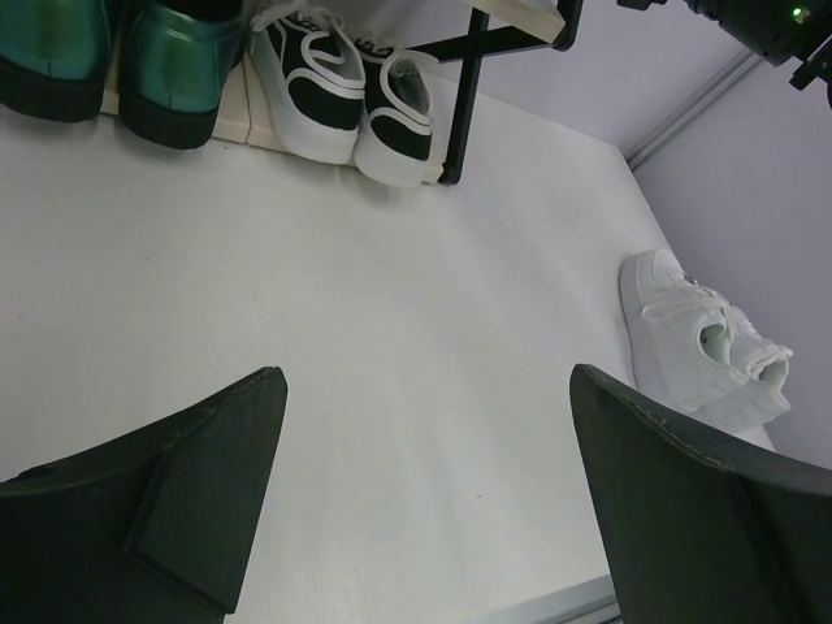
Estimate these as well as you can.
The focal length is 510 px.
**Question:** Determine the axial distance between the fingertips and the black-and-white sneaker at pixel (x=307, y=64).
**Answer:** About 37.8 cm.

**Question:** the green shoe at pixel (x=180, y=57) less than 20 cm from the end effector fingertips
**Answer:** No.

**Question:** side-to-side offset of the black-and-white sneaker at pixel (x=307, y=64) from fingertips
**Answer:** Left by 10.8 cm.

